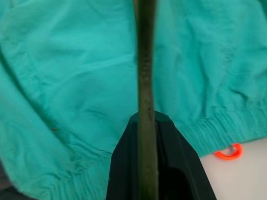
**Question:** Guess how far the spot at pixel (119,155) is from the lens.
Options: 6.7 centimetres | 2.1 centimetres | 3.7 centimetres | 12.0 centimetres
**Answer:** 6.7 centimetres

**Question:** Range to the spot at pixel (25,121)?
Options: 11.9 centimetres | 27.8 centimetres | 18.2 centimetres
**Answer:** 11.9 centimetres

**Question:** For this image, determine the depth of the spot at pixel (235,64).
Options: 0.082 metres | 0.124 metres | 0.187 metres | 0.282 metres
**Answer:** 0.124 metres

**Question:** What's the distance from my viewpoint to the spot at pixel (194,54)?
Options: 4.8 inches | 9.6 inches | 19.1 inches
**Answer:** 4.8 inches

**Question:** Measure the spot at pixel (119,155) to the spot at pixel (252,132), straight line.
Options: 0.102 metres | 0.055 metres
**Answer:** 0.102 metres

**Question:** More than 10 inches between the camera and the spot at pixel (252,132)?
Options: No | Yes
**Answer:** No

